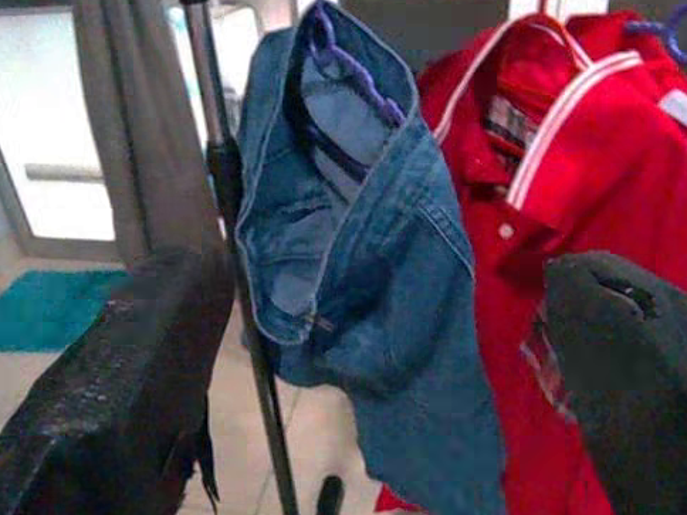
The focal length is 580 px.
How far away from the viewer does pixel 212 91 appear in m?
0.46

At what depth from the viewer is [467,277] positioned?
14.82 inches

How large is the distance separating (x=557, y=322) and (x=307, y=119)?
0.38m

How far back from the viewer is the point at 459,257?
37.0 centimetres

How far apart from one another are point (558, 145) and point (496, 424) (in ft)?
0.73

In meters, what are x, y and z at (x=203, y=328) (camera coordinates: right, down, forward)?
(-0.021, 0.011, 0.087)

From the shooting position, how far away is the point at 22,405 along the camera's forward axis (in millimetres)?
65

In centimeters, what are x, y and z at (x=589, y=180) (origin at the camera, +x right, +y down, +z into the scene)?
(15.2, -4.7, 35.6)

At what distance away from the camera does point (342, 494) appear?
104.1 centimetres

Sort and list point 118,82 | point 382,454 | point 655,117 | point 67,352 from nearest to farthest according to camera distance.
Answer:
point 67,352 < point 655,117 < point 382,454 < point 118,82

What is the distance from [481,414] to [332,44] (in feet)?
0.98

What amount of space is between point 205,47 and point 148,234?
1.07 m

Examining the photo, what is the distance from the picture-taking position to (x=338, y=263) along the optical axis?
0.40 m

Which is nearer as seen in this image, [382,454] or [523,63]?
[523,63]

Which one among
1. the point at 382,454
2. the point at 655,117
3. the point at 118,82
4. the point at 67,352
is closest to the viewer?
the point at 67,352

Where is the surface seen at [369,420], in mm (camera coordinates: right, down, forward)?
(26, 162, 585)

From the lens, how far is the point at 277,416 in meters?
0.69

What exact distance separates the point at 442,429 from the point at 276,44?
1.120 feet

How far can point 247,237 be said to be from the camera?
0.49 meters

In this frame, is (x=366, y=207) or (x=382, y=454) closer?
(x=366, y=207)

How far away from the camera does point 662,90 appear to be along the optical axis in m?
0.39

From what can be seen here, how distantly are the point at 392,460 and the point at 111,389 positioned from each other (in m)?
0.56

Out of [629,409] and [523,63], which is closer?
[629,409]
